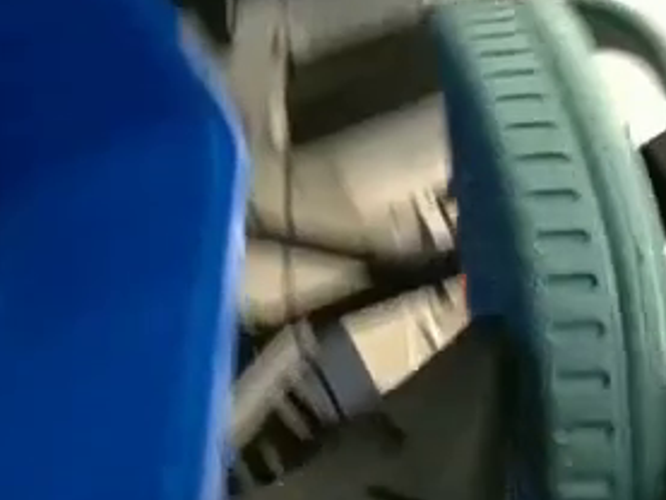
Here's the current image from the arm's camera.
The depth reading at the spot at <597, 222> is 9 cm.
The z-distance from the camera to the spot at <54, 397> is 40 cm.
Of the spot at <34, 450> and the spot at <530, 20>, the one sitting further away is the spot at <34, 450>.
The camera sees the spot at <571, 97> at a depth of 9 cm.
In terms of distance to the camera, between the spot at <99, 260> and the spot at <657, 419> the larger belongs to the spot at <99, 260>.
